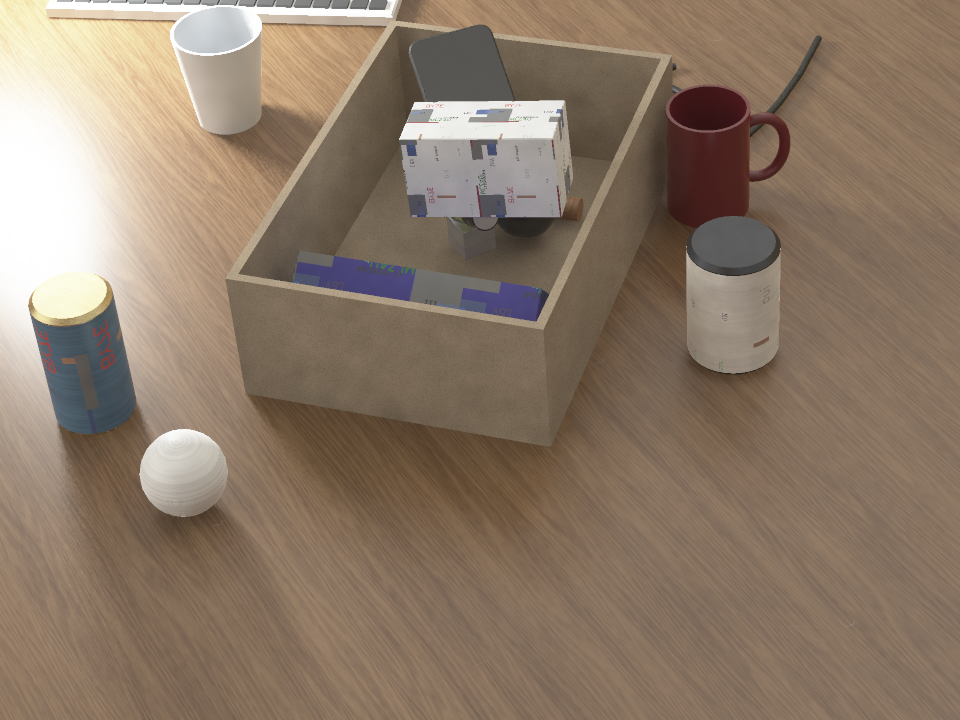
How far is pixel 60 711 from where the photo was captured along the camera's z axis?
1626 millimetres

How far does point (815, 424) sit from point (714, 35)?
0.563 meters

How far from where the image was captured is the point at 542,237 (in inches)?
78.66

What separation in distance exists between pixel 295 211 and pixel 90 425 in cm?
24.3

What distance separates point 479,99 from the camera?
6.381 ft

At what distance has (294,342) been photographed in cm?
181.6

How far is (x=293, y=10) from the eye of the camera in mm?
2285

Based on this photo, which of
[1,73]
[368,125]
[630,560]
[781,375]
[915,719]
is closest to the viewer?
[915,719]

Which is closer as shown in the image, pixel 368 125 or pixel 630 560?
pixel 630 560

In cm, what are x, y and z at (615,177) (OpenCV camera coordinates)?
(11.0, -14.8, 186.3)

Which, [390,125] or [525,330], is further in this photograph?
[390,125]

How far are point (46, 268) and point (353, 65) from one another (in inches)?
15.43

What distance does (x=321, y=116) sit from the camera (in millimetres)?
2166

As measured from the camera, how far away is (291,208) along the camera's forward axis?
1.883 m

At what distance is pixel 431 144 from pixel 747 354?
30.5 cm

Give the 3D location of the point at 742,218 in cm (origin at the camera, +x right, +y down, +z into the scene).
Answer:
(20.8, -11.2, 182.5)

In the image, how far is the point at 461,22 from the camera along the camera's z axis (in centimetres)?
227.4
